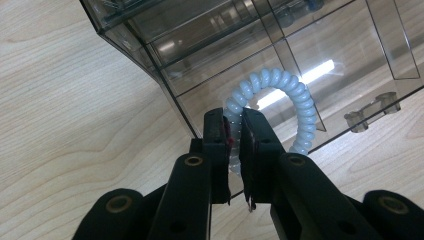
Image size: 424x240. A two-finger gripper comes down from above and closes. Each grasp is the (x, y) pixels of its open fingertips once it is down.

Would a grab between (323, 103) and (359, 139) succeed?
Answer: Yes

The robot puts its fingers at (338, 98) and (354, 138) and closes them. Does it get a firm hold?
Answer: Yes

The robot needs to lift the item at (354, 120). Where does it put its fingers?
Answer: [[339, 94], [361, 138]]

